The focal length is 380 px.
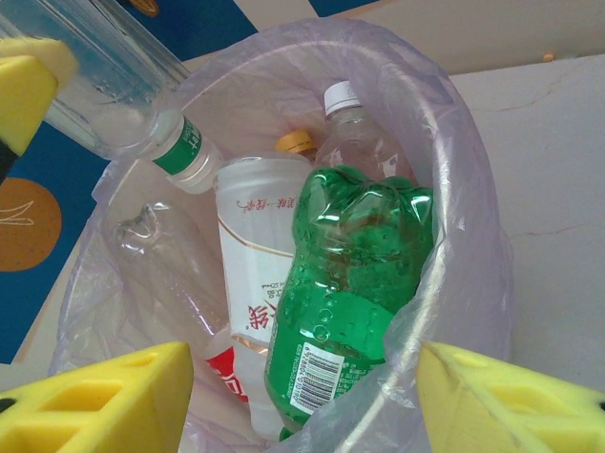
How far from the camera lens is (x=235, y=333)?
0.725 ft

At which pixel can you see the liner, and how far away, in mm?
[473, 237], 121 mm

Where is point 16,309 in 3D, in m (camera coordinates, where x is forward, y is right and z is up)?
(0.648, -0.502, -0.146)

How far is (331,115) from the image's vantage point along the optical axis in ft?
0.772

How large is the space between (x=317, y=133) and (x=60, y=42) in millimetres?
164

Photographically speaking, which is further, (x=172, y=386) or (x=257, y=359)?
(x=257, y=359)

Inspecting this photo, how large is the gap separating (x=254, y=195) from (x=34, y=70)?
122 millimetres

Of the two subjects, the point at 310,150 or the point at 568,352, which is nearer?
the point at 310,150

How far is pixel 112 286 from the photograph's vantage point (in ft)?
0.843

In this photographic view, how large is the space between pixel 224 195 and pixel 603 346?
33.7 centimetres

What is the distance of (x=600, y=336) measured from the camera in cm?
32.1

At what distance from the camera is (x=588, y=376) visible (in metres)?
0.314

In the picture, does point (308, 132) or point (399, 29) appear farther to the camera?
point (399, 29)

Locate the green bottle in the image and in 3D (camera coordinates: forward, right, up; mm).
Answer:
(344, 285), at (143, 16, -23)

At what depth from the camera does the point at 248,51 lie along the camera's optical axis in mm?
247

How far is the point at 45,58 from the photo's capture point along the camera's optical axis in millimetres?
171

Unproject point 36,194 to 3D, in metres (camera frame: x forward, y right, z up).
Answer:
(0.653, -0.470, 0.057)

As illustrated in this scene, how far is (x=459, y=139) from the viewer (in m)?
0.136

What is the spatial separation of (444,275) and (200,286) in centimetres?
22.8
